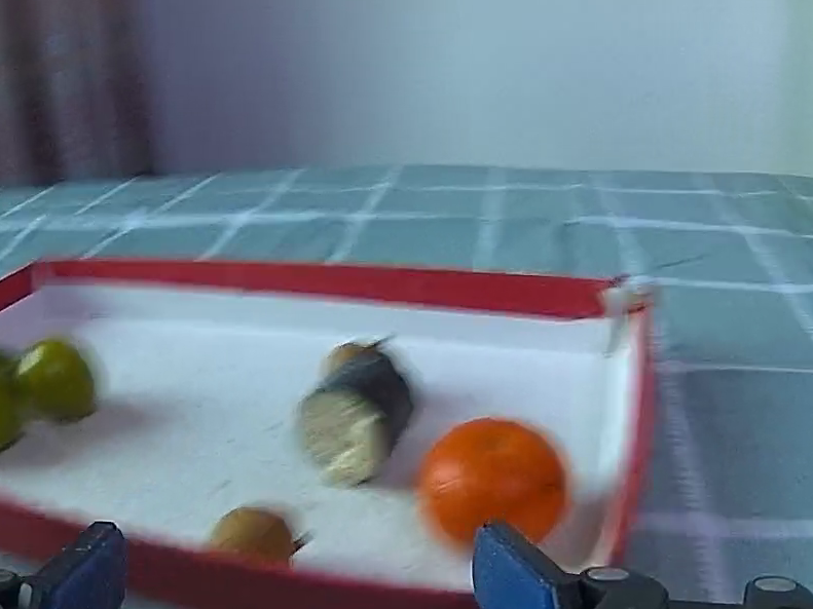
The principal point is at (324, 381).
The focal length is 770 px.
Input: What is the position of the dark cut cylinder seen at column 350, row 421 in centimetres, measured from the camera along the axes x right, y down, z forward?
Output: 1.6, 2.2, 25.2
